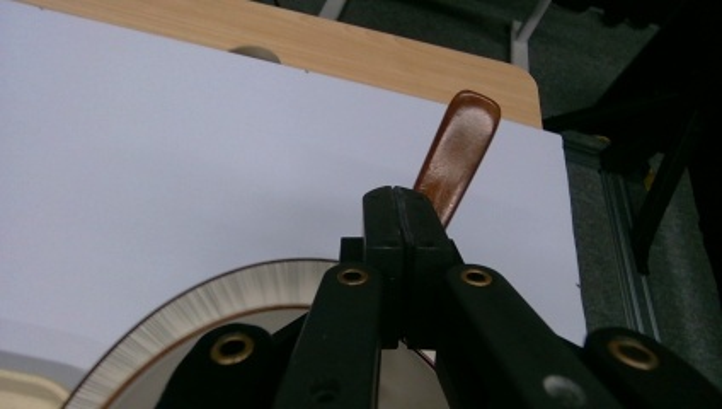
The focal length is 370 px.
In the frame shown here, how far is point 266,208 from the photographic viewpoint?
0.702ft

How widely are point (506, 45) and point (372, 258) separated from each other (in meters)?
1.609

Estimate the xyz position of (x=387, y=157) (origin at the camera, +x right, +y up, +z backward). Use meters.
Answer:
(0.018, 0.031, -0.246)

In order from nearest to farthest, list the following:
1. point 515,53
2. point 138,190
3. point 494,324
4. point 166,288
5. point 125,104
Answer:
point 494,324
point 166,288
point 138,190
point 125,104
point 515,53

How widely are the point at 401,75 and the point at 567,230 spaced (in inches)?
7.13

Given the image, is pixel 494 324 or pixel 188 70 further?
pixel 188 70

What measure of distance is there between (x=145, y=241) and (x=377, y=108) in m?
0.169

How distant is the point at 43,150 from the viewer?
210 mm

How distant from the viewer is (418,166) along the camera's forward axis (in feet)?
0.807

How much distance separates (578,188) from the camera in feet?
3.668

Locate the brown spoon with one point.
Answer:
(457, 154)

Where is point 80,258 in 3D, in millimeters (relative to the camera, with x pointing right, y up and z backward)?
(-140, -27, -184)

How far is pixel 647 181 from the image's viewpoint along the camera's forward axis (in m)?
1.155

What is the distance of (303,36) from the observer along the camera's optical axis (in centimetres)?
32.4

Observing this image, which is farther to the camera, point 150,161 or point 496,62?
point 496,62

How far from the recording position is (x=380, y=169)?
24.1cm

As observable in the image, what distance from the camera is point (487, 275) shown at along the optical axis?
73mm

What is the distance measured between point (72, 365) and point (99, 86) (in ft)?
0.567
